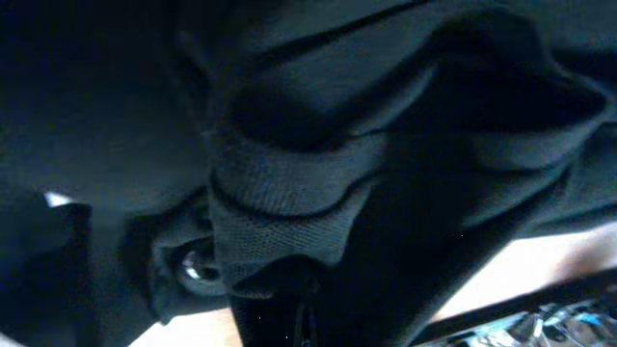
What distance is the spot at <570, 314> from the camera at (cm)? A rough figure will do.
46 centimeters.
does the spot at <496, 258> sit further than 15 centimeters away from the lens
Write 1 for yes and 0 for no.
1
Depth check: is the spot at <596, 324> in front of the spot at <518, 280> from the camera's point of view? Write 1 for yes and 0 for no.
0
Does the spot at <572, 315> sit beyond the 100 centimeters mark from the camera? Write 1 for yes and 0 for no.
0
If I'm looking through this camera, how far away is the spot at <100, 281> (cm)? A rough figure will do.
16 centimeters.
